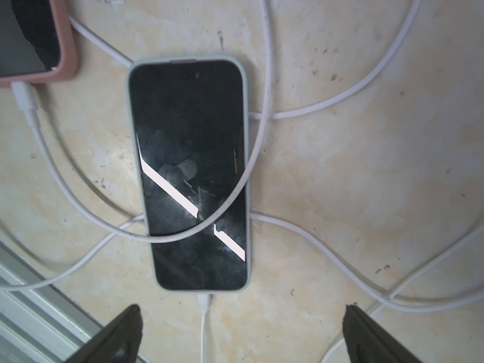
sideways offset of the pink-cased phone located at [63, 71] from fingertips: left 0.117 metres
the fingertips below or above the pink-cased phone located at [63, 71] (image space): below
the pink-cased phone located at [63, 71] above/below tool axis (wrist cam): up 0.092 metres
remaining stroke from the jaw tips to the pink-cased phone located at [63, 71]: 0.085 metres
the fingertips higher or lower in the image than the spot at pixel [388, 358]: higher
